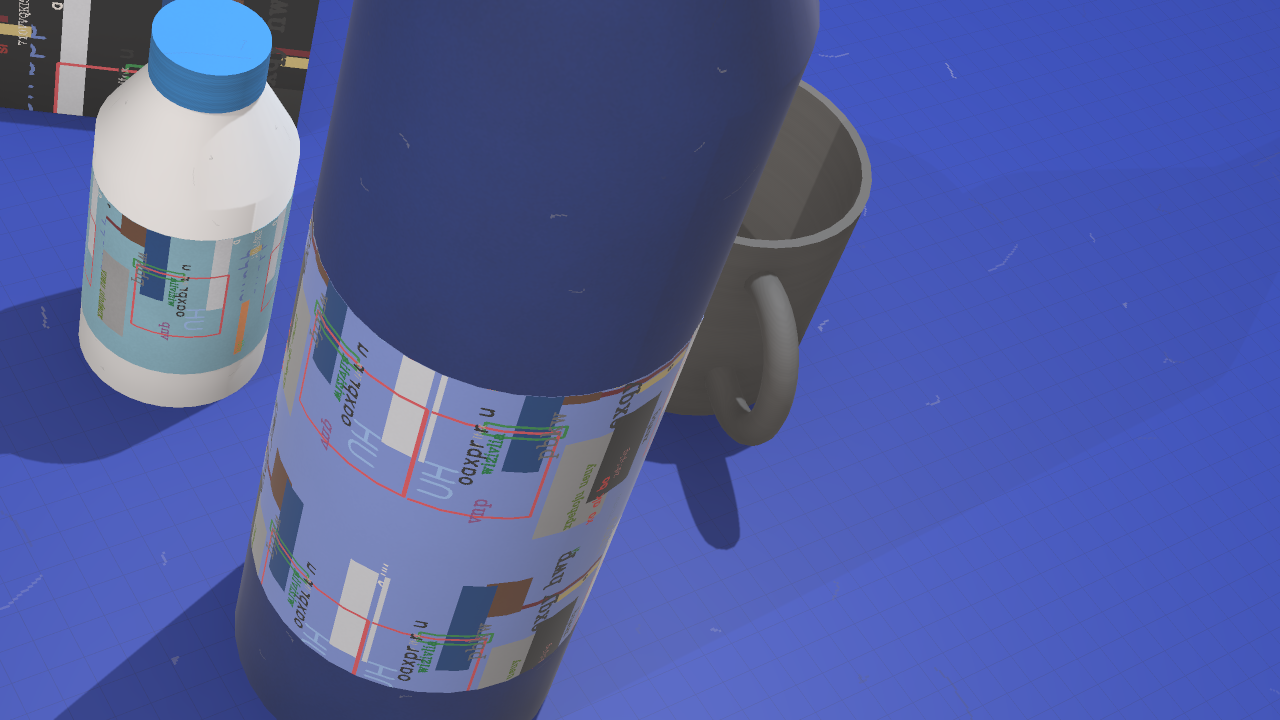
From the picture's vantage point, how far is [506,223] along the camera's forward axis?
38.9 centimetres

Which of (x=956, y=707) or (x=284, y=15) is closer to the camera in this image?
(x=956, y=707)

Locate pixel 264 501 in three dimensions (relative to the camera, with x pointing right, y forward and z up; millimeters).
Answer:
(-91, 504, -34)

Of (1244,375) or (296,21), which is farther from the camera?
(1244,375)

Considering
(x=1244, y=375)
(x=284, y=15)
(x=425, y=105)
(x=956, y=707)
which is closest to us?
(x=425, y=105)

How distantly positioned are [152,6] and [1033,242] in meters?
0.313

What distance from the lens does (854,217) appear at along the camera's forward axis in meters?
0.605

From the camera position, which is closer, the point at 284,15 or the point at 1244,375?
the point at 284,15

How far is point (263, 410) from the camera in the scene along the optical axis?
23.71 inches

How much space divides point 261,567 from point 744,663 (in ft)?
0.483

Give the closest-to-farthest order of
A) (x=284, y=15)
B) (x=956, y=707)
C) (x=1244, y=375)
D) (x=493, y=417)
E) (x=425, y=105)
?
(x=425, y=105) → (x=493, y=417) → (x=956, y=707) → (x=284, y=15) → (x=1244, y=375)

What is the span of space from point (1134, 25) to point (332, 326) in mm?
498

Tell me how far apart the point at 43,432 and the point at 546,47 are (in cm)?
27.2

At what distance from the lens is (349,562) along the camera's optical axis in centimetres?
47.7

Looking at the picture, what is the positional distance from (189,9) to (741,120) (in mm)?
205

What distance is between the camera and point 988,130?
2.531ft

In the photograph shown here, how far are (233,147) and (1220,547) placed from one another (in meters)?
0.336

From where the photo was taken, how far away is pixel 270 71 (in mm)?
653

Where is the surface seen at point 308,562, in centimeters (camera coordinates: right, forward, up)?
(-7.8, 48.8, -4.7)

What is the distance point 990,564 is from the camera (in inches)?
24.95

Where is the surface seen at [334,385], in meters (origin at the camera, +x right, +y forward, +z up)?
(-0.065, 0.445, -0.005)

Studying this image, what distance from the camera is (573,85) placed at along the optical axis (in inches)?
14.37

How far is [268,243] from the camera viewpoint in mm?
562
